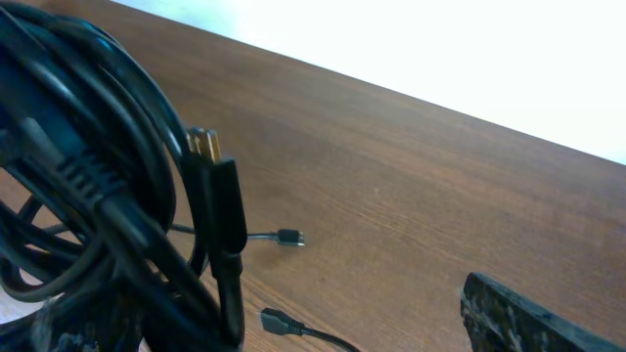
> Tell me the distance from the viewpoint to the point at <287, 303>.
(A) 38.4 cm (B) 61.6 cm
A
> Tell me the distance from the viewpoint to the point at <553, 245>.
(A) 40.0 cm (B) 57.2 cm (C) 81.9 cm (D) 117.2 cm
A
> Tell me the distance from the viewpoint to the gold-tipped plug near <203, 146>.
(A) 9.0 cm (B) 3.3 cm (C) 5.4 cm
A
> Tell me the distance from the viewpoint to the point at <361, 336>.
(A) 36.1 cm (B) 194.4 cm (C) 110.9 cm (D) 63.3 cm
A
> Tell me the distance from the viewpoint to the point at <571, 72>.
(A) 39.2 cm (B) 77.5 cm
A
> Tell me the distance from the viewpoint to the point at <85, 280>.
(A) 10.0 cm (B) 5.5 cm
A
